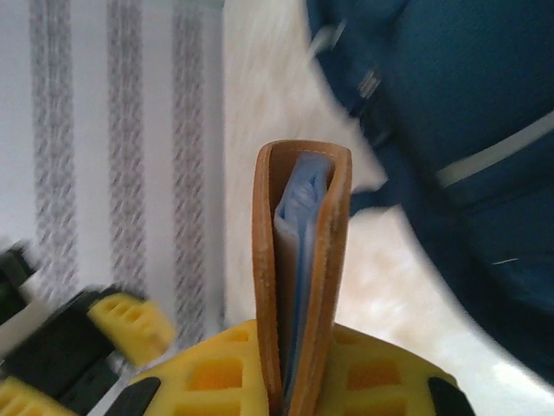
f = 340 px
**Does the gap between the lens and the spot at pixel (286, 274) exceed 4 inches? Yes or no?**
no

**Find the distance between the spot at pixel (67, 284) and the camera. Use inches. Leave out the unit.**
27.3

**Which of the two, the spot at pixel (422, 227) or the spot at pixel (138, 272), is further from the camera?**
spot at pixel (138, 272)

**For the log: distance between the spot at pixel (422, 227) and the spot at pixel (286, 306) in inches? Leave out the unit.**
6.4

**Calculate the distance from the spot at pixel (138, 272) to the spot at pixel (345, 373). Use inches. Leave out the unit.**
29.9

**How far from the spot at pixel (286, 274) is the spot at pixel (67, 284) in inches? Leave out the unit.**
30.5

**Is the spot at pixel (286, 306) less than 6 inches from the camera? Yes or no?**
yes

**Is the spot at pixel (345, 373) at less than 6 inches from the camera? Yes or no?**
yes

